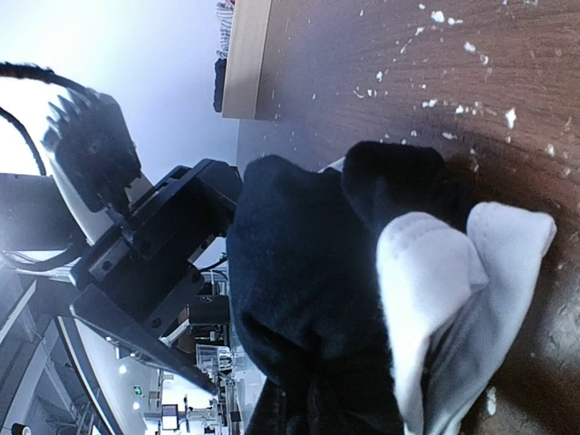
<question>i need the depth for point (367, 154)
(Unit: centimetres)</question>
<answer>Roughly 7.7 centimetres.</answer>
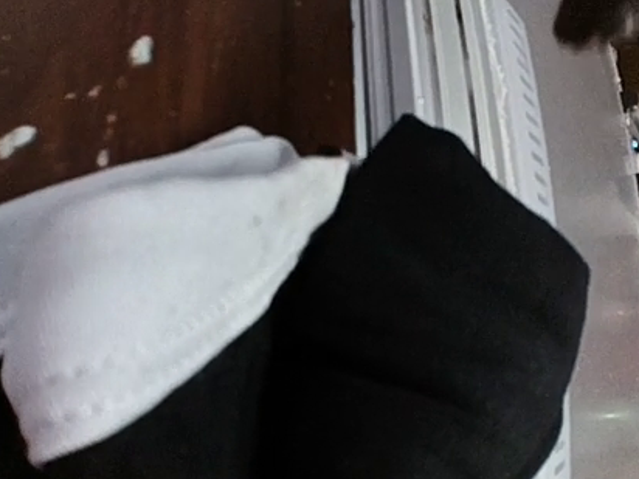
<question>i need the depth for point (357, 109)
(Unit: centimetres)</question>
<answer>Roughly 14.6 centimetres.</answer>
